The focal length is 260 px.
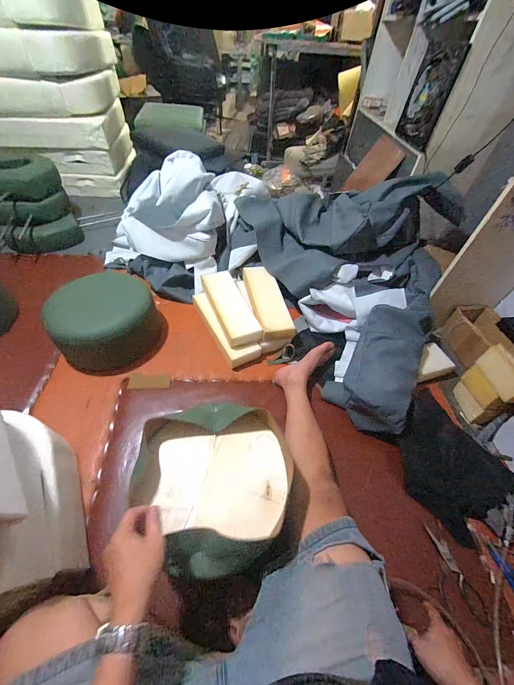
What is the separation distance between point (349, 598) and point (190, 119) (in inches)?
95.52

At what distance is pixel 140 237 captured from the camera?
110.2cm

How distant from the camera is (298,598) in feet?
1.41

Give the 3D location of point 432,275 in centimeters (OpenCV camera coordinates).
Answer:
(67.1, -25.7, 100.7)

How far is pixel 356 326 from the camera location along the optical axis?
974 mm

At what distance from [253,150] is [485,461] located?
220.3cm

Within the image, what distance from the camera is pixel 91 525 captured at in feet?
2.09

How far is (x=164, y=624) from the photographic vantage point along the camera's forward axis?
41.6 centimetres

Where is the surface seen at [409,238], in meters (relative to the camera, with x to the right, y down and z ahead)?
(0.591, -0.400, 1.018)

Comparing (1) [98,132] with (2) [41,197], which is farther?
(1) [98,132]

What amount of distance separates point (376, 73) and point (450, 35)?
61.5 cm

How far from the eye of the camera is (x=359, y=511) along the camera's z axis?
2.360ft

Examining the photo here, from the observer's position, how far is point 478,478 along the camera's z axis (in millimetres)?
716

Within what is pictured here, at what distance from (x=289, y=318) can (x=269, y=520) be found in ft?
2.11

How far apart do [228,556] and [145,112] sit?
7.532ft

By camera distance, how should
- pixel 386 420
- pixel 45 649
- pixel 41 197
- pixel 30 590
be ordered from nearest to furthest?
pixel 45 649, pixel 30 590, pixel 386 420, pixel 41 197

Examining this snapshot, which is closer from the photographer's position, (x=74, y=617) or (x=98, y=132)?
(x=74, y=617)

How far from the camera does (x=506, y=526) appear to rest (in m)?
0.66

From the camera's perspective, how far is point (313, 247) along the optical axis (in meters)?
1.04

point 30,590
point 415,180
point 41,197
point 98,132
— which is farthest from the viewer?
point 98,132

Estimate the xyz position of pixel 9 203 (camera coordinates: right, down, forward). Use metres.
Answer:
(-1.035, -0.583, 1.103)

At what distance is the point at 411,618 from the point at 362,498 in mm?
252

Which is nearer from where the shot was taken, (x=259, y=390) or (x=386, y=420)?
(x=386, y=420)
